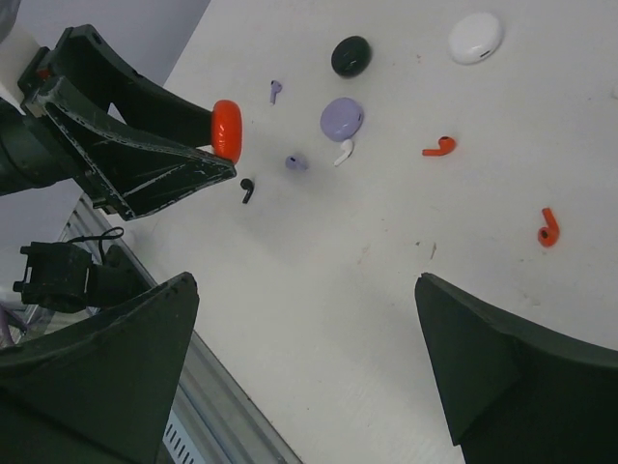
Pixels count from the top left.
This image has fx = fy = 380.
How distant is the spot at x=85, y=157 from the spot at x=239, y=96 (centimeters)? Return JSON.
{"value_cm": 37.1}

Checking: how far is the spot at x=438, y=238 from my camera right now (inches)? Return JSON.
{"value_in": 13.3}

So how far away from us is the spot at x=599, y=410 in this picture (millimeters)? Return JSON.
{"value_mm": 56}

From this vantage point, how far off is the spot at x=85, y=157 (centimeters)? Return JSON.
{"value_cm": 22.8}

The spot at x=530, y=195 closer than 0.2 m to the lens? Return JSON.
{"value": false}

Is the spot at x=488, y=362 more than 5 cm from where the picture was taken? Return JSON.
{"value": true}

